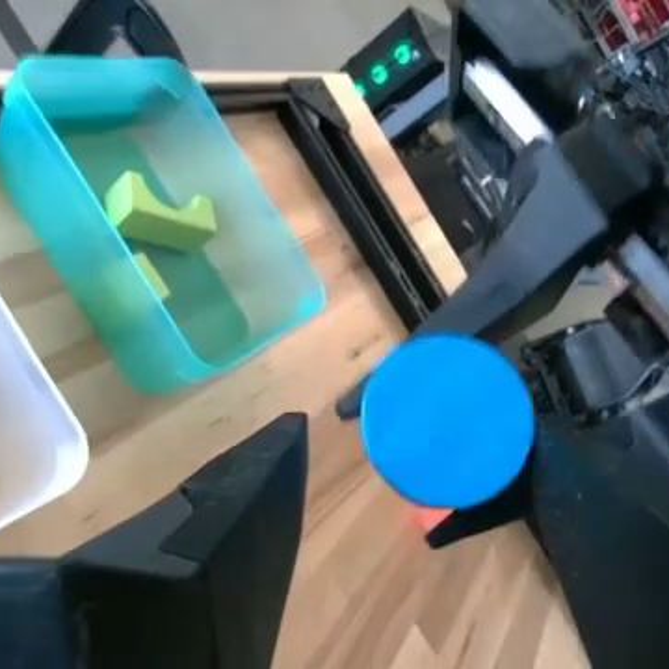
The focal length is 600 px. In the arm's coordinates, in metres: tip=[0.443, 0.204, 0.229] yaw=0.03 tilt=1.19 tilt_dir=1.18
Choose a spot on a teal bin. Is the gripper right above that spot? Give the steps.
Teal bin: pixel (106, 118)
Spot straight below the gripper: (429, 445)
Offset right in the picture ≈ -0.044 m
Offset up in the picture ≈ 0.296 m
Picture right, in the arm's axes = (cos(yaw), sin(yaw)) = (cos(0.03), sin(0.03)) = (1.000, 0.030)
Picture up, in the arm's axes = (-sin(yaw), cos(yaw)) = (-0.030, 1.000)
Move = offset right × picture right + offset up × picture up = -0.044 × (1.000, 0.030) + 0.296 × (-0.030, 1.000) = (-0.053, 0.295) m
New position = tip + move = (0.443, 0.204) + (-0.053, 0.295) = (0.390, 0.499) m
Distance to move = √((-0.053)² + 0.295²) = 0.300 m
Lined up (within 0.02 m)? 0.300 ≥ 0.02, so no
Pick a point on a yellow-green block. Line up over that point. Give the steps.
Yellow-green block: pixel (157, 223)
Spot straight below the gripper: (429, 445)
Offset right in the picture ≈ 0.006 m (as if seen from straight overhead; perspective puts the point's pixel left of the landing spot)
Offset up in the picture ≈ 0.231 m
Picture right, in the arm's axes = (cos(yaw), sin(yaw)) = (cos(0.03), sin(0.03)) = (1.000, 0.030)
Picture up, in the arm's axes = (-sin(yaw), cos(yaw)) = (-0.030, 1.000)
Move = offset right × picture right + offset up × picture up = 0.006 × (1.000, 0.030) + 0.231 × (-0.030, 1.000) = (-0.001, 0.231) m
New position = tip + move = (0.443, 0.204) + (-0.001, 0.231) = (0.442, 0.435) m
Distance to move = √((-0.001)² + 0.231²) = 0.231 m
Lined up before moving (within 0.02 m)? 0.231 ≥ 0.02, so no
